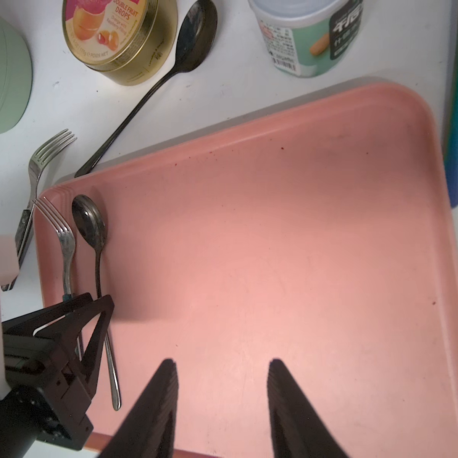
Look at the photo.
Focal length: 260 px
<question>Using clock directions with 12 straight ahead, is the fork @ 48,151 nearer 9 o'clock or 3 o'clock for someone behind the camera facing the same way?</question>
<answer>9 o'clock</answer>
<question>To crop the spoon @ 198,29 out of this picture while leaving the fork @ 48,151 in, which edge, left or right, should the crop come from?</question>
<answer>right</answer>
